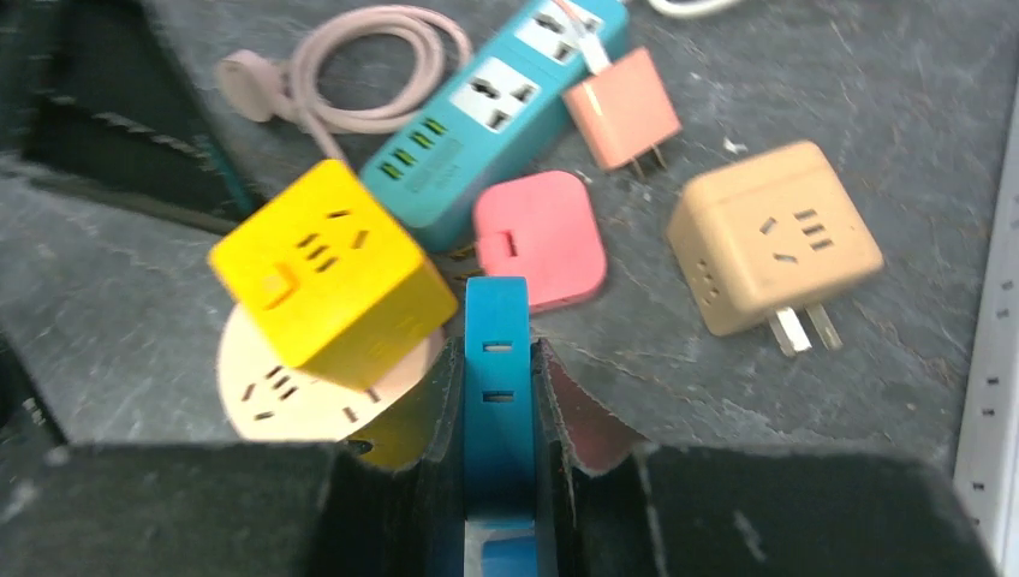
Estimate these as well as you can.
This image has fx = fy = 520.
Q1. To reach the teal power strip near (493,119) in this image, which way should the yellow cube adapter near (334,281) go vertically?
A1. Up.

Q2. Getting the teal power strip to the yellow cube adapter means moving it which way on screen, right or left?
A2. Left.

Q3. Given a 2 cm finger opening, is the yellow cube adapter narrow enough? Write 1 for yes and 0 for no.
A3. 0

